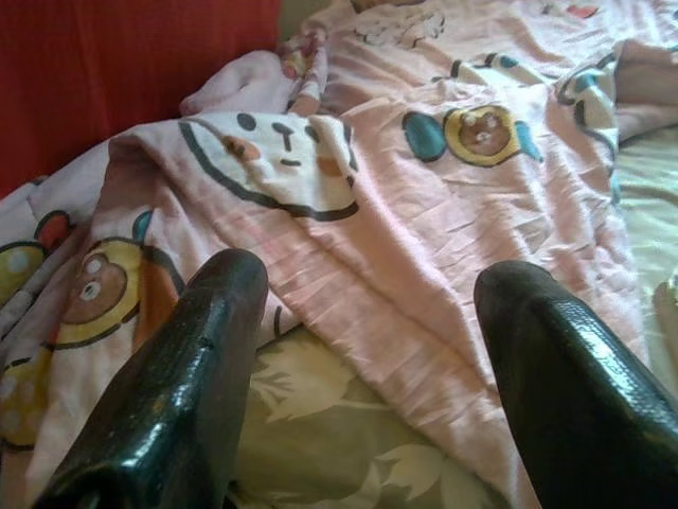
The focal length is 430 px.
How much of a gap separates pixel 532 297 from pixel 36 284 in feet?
1.132

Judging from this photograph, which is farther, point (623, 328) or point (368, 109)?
point (368, 109)

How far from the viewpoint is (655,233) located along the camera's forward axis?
1.260 feet

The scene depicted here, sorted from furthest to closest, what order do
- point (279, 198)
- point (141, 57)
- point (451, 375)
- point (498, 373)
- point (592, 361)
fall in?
point (141, 57) → point (279, 198) → point (451, 375) → point (498, 373) → point (592, 361)

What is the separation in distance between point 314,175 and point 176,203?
0.108 m

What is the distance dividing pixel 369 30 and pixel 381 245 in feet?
1.651

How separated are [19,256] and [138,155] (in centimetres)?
11.0

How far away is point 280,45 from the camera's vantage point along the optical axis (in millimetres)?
643

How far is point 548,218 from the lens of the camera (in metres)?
0.345

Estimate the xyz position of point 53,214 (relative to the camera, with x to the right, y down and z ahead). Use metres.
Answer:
(-0.218, -0.031, 0.325)

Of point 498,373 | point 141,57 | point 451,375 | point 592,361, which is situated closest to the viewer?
point 592,361

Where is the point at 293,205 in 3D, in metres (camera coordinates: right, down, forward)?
(-0.035, -0.038, 0.327)

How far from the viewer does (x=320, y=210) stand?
33.2 centimetres

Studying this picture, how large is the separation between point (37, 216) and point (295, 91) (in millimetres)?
313

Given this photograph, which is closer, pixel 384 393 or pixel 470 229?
pixel 384 393

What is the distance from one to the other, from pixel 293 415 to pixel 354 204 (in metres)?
0.161

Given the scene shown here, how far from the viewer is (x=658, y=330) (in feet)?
1.015

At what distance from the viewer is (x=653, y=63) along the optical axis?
0.482 m

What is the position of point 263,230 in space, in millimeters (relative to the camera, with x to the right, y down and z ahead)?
(-56, -18, 315)

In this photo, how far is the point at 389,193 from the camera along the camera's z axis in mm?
346

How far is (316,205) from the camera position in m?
0.333

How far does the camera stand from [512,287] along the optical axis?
86mm

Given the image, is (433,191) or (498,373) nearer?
(498,373)
